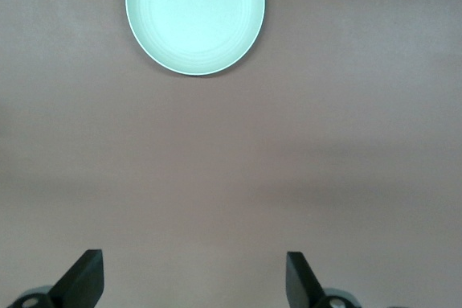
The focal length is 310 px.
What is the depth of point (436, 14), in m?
0.534
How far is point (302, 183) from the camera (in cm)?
59.8
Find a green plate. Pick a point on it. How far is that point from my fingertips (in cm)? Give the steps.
Where the fingertips would meet: at (197, 258), depth ~ 16.4 cm
Green plate: at (195, 11), depth ~ 52.3 cm
Ahead = object depth - fingertip depth = 52.3 - 16.4 = 35.9 cm
Right of the fingertips ~ -2.7 cm
Down from the fingertips ~ -28.5 cm
Distance = sqrt(ahead**2 + right**2 + down**2) = sqrt(35.9**2 + (-2.7)**2 + (-28.5)**2) = 45.9 cm
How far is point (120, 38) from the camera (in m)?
0.534
